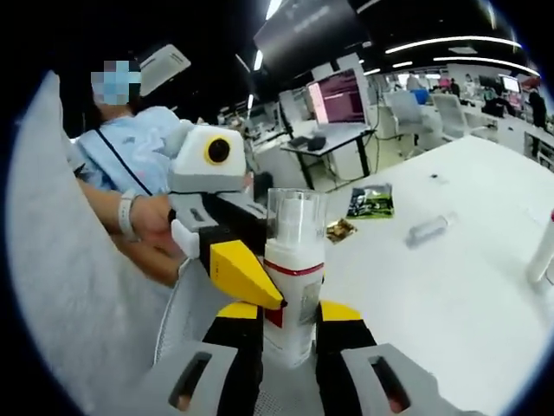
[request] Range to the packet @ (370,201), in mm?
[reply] Approx. 430 millimetres
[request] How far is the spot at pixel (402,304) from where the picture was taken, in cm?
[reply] Approx. 20.4 centimetres
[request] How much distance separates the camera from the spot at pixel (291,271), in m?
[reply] Approx. 0.085 metres
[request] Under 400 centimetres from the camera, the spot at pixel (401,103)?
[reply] Yes
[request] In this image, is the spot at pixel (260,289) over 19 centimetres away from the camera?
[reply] No
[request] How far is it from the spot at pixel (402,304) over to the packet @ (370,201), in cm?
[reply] Approx. 28.3 centimetres
